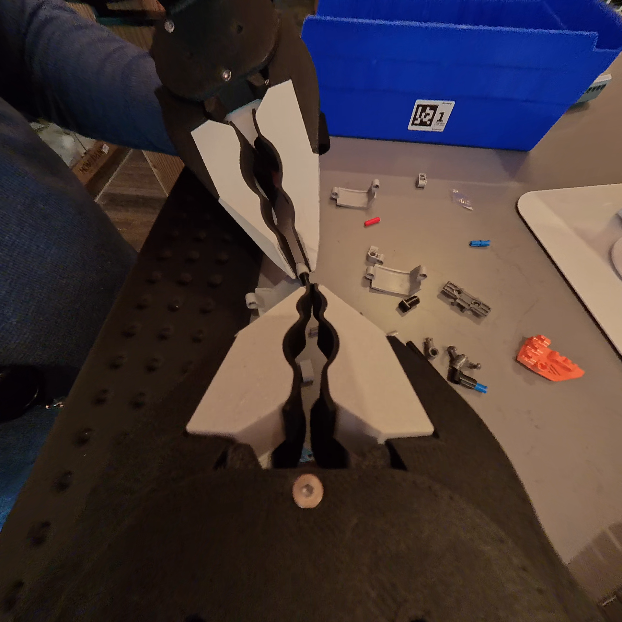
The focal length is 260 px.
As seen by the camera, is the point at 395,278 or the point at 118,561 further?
the point at 395,278

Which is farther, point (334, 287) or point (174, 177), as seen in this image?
point (174, 177)

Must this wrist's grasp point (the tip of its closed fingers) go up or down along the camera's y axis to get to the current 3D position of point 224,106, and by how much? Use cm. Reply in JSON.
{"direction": "up", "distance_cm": 10.7}

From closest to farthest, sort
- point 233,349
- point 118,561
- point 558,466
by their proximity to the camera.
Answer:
point 118,561 → point 233,349 → point 558,466

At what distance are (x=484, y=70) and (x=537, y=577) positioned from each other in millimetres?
360

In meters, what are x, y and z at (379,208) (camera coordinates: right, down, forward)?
(0.070, -0.104, 0.265)

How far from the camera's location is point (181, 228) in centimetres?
22.2

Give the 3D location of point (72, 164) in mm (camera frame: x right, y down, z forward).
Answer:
(-1567, -962, 1716)

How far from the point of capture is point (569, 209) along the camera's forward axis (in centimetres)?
26.0

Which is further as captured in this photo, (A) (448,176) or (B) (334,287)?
(A) (448,176)

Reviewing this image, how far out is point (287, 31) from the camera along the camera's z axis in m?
0.140

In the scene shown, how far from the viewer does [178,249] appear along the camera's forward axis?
21.1 cm

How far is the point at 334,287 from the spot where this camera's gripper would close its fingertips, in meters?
0.070

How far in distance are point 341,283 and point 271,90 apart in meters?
0.134

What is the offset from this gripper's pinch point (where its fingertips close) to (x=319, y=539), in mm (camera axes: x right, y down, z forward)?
(1, 53, -109)

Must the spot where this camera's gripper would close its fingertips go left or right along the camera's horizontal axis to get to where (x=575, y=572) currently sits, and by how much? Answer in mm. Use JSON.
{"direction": "right", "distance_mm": 138}

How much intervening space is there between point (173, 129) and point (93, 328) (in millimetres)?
143

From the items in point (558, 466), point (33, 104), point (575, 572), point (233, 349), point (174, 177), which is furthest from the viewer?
point (174, 177)

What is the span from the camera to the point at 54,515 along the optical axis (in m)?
0.130

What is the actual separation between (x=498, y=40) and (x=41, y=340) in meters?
0.412

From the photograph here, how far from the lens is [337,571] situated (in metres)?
0.040

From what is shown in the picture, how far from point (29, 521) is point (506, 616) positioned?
200 mm

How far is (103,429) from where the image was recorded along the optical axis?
0.148 meters

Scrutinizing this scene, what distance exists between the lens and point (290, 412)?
0.233ft

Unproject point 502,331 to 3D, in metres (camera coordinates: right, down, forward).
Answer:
(0.148, 0.016, 0.201)

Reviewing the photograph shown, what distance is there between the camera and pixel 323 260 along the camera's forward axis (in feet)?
0.765

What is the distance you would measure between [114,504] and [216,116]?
0.598ft
